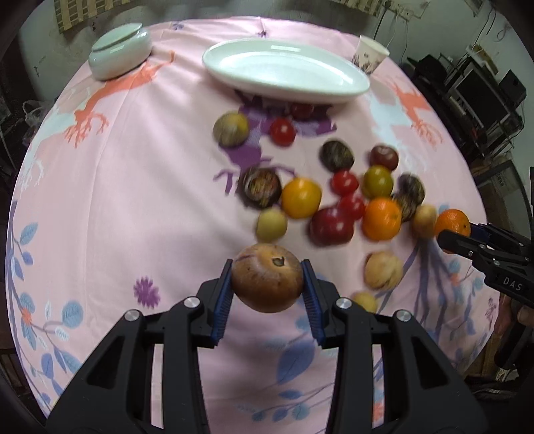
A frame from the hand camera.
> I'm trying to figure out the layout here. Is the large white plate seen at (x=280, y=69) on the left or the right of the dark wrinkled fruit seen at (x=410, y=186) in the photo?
left
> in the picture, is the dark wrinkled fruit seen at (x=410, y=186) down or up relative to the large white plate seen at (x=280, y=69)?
down
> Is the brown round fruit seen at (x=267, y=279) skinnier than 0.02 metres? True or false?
false
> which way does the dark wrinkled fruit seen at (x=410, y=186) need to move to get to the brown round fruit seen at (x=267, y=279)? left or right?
left
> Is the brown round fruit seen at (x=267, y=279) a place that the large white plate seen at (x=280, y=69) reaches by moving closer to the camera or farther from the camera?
closer
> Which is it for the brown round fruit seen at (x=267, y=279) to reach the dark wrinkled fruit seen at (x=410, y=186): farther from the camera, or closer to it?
farther
